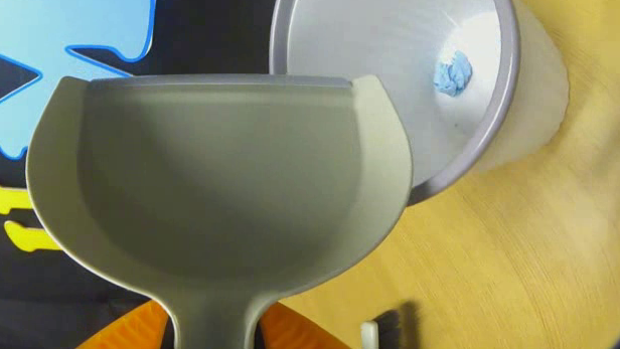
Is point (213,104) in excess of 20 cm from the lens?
no
